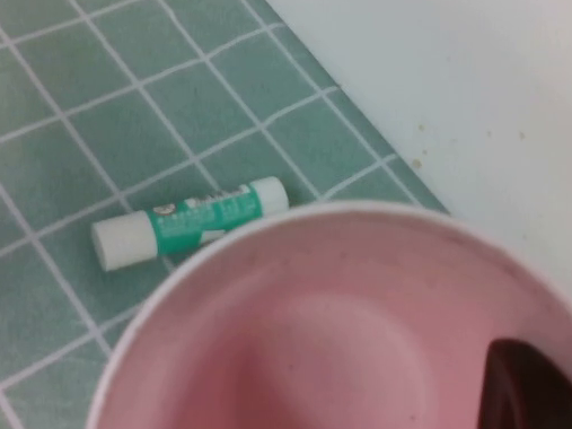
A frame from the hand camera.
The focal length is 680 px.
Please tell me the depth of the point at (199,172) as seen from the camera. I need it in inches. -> Roughly 13.2 inches
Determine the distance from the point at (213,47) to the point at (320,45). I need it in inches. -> Roughly 2.4 inches
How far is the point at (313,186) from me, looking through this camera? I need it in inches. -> Roughly 13.7 inches
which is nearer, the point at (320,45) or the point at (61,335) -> The point at (61,335)
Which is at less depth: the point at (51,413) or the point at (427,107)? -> The point at (51,413)
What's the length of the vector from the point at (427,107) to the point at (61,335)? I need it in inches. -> Roughly 7.7 inches
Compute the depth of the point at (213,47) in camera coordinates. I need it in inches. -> Roughly 15.0 inches
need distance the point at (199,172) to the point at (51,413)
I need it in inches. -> Roughly 5.2 inches
